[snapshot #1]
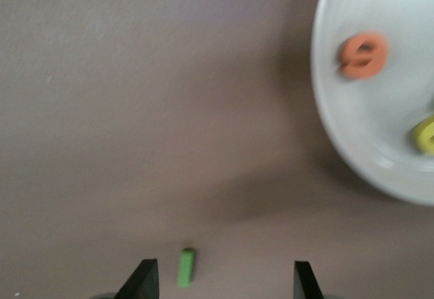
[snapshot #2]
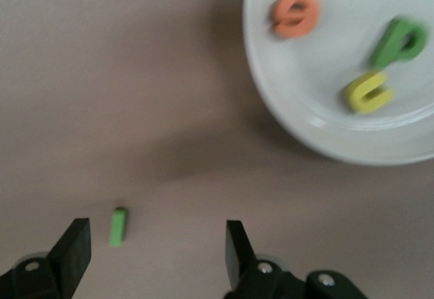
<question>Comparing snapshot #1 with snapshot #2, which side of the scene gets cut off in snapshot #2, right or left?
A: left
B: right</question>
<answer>A</answer>
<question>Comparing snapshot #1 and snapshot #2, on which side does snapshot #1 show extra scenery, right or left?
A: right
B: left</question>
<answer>B</answer>
